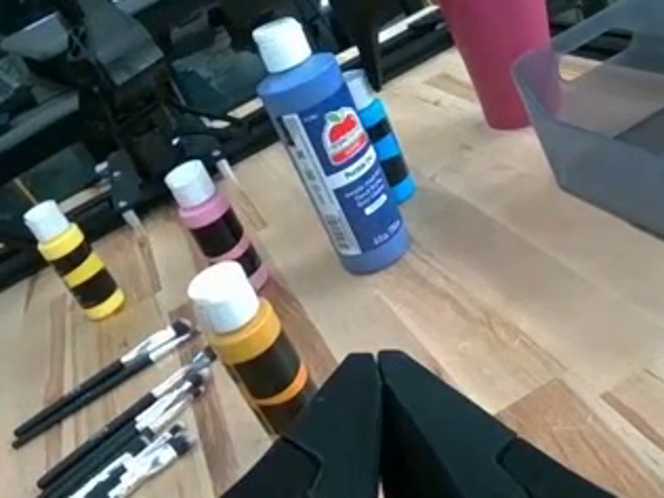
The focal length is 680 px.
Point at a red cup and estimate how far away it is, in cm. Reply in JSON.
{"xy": [494, 17], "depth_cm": 48.0}
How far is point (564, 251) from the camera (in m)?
0.390
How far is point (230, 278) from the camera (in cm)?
31.2
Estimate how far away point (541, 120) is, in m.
0.423
